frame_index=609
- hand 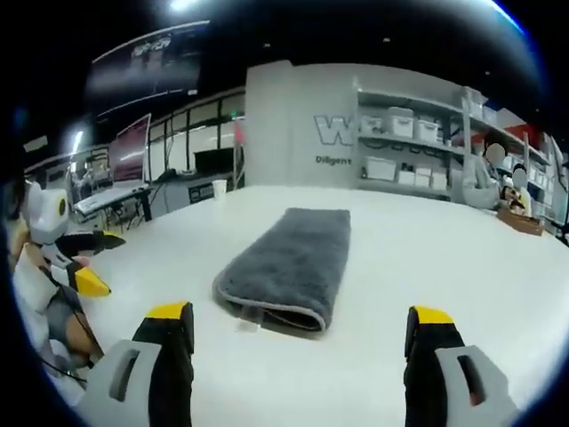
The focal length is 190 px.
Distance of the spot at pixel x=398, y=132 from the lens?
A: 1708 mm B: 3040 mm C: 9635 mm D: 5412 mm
A
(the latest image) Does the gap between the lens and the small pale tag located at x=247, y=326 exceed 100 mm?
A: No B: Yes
B
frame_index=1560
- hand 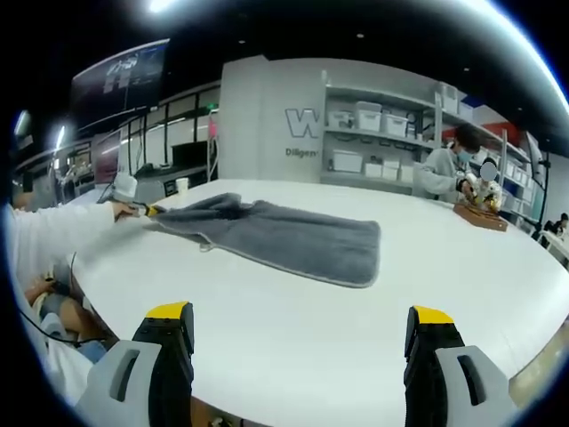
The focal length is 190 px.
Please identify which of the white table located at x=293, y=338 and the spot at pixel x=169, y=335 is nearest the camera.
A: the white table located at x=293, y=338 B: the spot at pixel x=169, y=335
B
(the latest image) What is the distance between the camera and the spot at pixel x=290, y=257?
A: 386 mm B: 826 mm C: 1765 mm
A
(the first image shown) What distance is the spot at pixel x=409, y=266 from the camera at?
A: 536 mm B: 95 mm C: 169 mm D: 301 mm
D
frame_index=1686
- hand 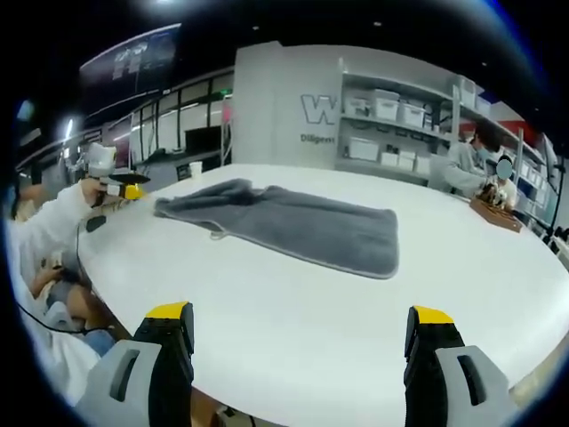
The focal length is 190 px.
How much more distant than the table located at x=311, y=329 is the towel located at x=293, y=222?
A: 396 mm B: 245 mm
B
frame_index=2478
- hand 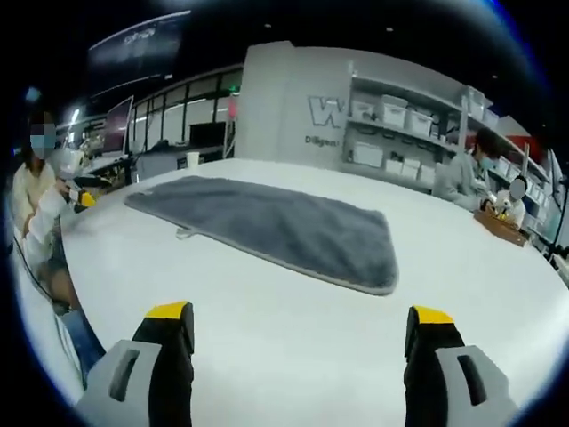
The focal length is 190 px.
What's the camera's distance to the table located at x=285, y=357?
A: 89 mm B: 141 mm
B
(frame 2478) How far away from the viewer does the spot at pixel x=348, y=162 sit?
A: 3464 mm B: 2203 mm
B
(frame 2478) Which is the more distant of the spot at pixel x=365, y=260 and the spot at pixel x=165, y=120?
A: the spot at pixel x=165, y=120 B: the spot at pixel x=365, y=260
A
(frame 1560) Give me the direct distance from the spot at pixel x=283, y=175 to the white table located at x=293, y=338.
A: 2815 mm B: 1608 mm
A
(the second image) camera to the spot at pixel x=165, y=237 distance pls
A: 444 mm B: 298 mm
A
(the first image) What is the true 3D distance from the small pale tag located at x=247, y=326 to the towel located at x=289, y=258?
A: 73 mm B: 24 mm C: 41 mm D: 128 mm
D
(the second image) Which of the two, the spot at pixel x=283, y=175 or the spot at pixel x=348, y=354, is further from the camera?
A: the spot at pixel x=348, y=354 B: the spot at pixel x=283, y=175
B
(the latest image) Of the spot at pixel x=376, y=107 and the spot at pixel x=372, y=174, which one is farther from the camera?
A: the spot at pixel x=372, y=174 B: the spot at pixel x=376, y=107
A
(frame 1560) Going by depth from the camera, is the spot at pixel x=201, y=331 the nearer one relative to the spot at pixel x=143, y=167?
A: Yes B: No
A
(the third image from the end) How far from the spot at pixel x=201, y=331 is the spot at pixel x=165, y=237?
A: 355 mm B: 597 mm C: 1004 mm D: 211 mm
A
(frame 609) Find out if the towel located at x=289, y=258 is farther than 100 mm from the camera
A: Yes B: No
A
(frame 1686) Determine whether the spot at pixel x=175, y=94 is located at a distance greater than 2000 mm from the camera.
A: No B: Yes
B
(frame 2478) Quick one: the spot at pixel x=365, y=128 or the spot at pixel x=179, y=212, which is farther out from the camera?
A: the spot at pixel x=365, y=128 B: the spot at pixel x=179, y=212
A
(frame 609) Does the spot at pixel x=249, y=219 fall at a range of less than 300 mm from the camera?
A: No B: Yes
A
